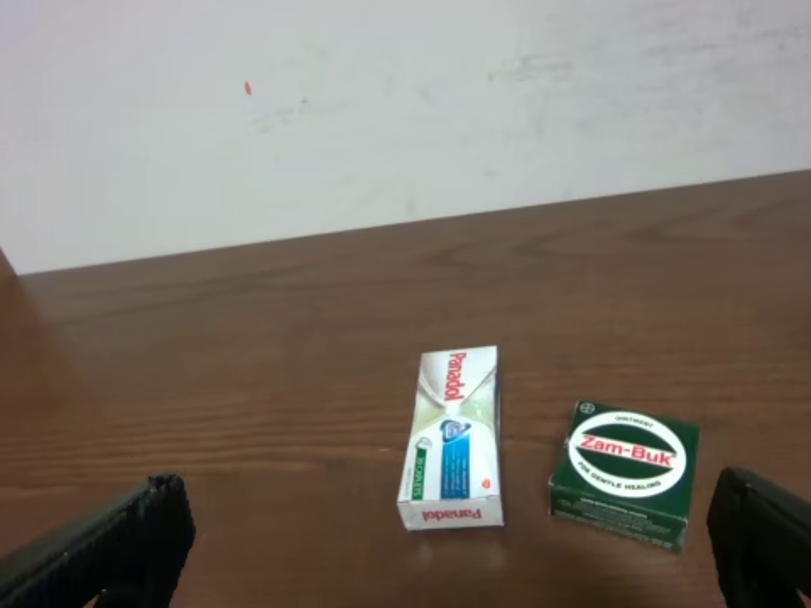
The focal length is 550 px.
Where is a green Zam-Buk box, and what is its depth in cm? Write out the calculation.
Pixel: (625, 470)
Edges: (561, 452), (691, 489)
Apparent size = sqrt((691 - 561)^2 + (489 - 452)^2) = 135 px
Actual size ≈ 6.1 cm
Distance = focal length * actual size / apparent size = 550 * 6.1 / 135 = 24.9 cm
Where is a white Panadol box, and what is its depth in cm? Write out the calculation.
Pixel: (450, 488)
Edges: (409, 439), (497, 437)
Apparent size = sqrt((497 - 409)^2 + (439 - 437)^2) = 88 px
Actual size ≈ 4.7 cm
Distance = focal length * actual size / apparent size = 550 * 4.7 / 88 = 29.4 cm
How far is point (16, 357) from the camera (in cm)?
49.1
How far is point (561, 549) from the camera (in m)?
0.26
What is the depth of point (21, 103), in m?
0.56
